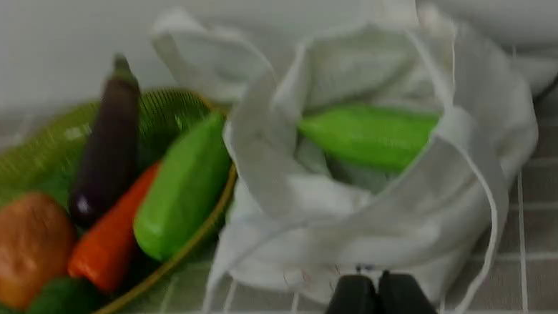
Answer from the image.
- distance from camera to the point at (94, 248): 47.9 centimetres.
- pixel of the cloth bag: (383, 222)
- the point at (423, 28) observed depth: 42.8 centimetres.
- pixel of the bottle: No bottle visible.
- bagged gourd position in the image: (369, 136)
